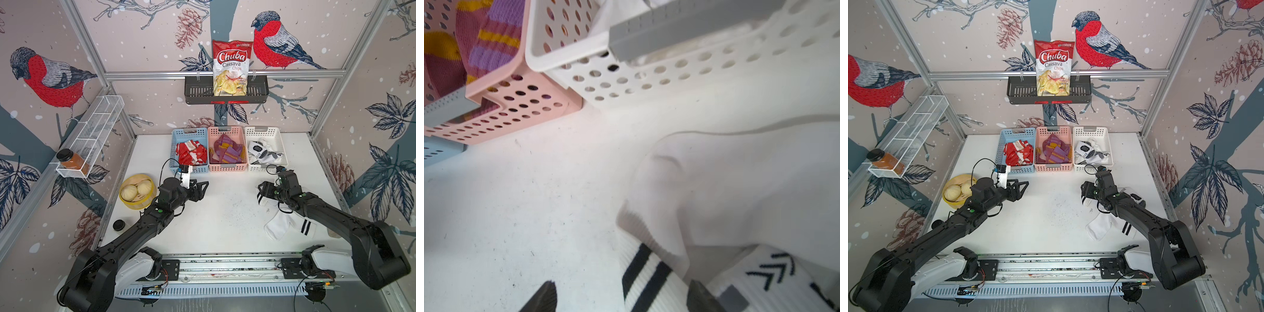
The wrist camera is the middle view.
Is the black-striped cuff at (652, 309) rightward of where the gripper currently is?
yes
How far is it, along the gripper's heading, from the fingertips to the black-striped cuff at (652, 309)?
It's 1.9 cm.
